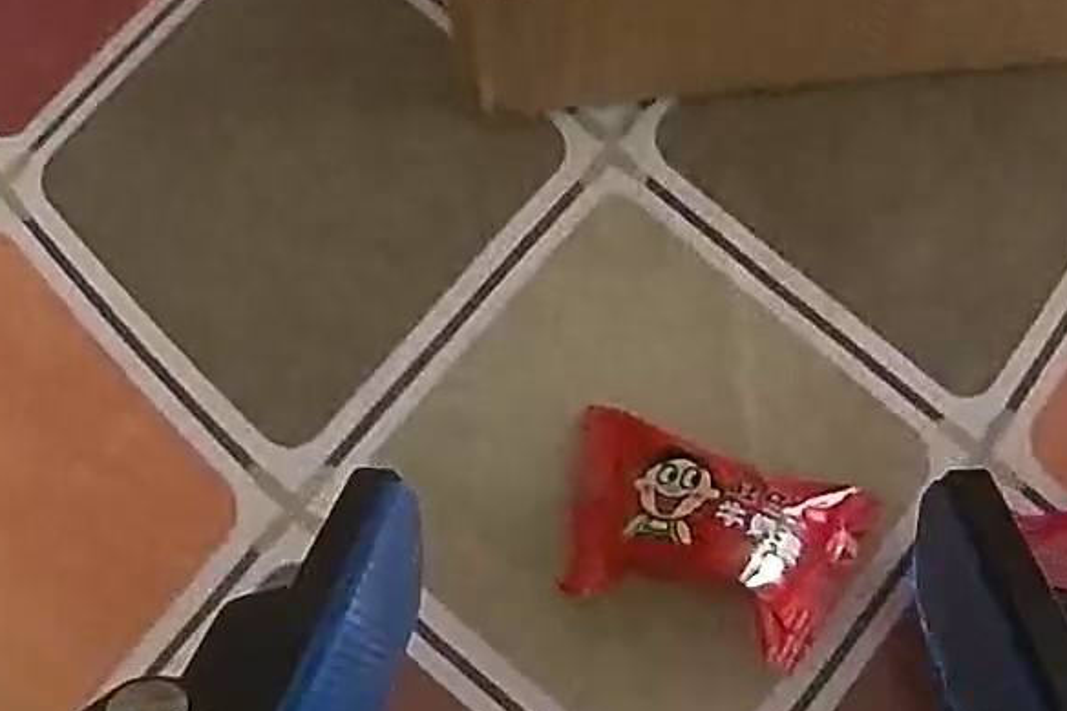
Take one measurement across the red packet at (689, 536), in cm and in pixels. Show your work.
Actual size: about 4.0 cm
Edge pixels: (573, 497), (841, 587)
Apparent size = sqrt((841 - 573)^2 + (587 - 497)^2) = 283 px
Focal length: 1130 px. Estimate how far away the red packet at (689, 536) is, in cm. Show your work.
Depth = focal length * actual size / apparent size = 1130 * 4.0 / 283 = 16.0 cm
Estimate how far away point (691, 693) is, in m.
0.15
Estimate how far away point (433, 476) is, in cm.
16.0
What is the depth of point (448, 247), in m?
0.17
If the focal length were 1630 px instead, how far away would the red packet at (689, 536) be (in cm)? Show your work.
Depth = focal length * actual size / apparent size = 1630 * 4.0 / 283 = 23.0 cm
